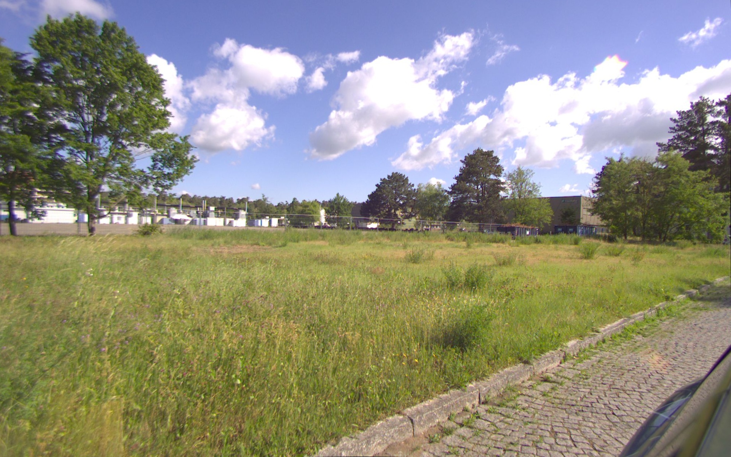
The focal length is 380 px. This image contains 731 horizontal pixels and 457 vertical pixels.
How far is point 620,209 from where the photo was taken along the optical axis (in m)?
42.1

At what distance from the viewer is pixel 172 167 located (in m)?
22.8

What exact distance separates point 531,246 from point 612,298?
2077cm

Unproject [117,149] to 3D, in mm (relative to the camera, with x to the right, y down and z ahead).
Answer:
(-13383, -3941, 20828)

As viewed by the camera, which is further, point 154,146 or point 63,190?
point 63,190

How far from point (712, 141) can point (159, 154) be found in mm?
67410

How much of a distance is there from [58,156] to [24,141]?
71.2 inches

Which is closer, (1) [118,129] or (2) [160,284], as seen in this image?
(2) [160,284]

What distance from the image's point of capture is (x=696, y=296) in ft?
30.6

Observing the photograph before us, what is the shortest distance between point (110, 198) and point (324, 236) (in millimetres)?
13226

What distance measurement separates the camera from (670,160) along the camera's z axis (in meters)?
40.3

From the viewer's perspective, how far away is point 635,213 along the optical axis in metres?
42.8

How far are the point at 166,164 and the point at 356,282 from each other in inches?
801

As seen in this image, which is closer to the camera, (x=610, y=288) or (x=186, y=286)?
(x=186, y=286)

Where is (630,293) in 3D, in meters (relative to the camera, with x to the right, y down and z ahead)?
(5.71, 1.40, 8.00)

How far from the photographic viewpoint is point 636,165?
142ft

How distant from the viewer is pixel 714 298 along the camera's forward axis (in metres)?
8.96

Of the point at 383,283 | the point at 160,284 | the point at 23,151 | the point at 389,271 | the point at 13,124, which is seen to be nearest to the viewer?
the point at 160,284

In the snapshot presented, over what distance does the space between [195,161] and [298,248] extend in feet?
35.4

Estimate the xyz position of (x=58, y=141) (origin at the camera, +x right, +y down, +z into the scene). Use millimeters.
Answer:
(-15770, -4138, 19687)

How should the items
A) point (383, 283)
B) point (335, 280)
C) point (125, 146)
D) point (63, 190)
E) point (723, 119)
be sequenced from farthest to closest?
point (723, 119), point (125, 146), point (63, 190), point (383, 283), point (335, 280)

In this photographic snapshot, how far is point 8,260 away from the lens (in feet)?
29.7

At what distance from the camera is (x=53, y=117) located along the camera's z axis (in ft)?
64.2
